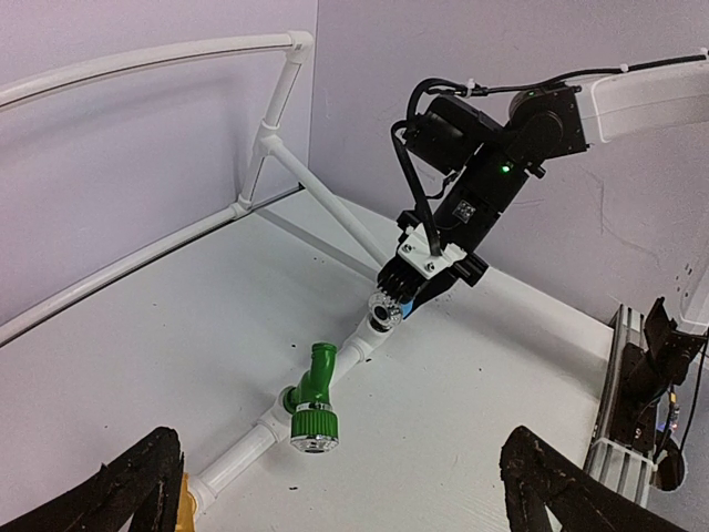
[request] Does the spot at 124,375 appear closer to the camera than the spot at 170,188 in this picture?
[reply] Yes.
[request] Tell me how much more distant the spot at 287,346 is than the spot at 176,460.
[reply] Approx. 390 millimeters.
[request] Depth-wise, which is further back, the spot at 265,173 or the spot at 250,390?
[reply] The spot at 265,173.
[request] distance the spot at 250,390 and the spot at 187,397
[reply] Approx. 77 millimeters.
